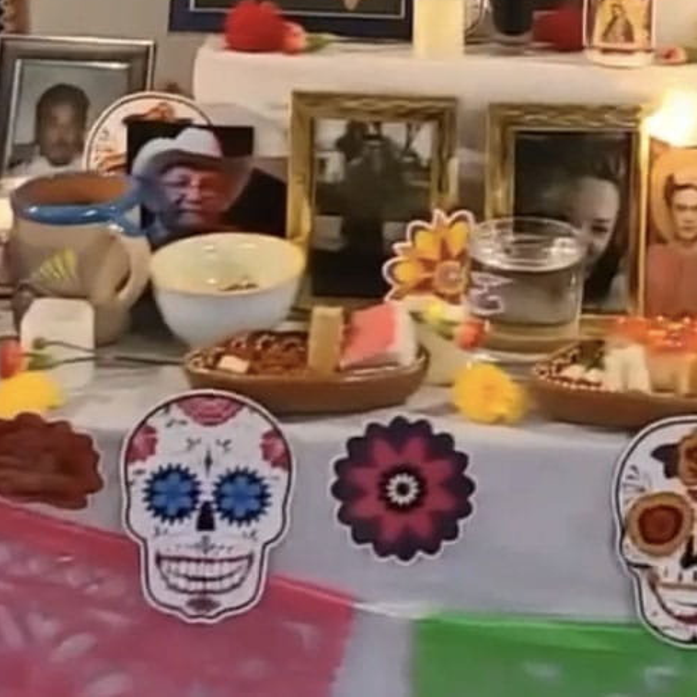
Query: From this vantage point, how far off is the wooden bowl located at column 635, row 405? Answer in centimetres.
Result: 217 centimeters
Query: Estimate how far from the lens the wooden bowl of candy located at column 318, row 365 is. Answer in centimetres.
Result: 221 centimeters
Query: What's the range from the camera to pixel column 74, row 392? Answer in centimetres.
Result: 224 centimeters
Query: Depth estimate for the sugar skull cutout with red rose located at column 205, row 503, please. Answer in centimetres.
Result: 217 centimeters
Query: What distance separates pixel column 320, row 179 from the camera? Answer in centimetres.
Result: 239 centimeters
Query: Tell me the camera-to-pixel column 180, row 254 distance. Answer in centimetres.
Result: 234 centimeters
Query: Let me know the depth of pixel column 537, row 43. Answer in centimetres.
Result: 245 centimeters
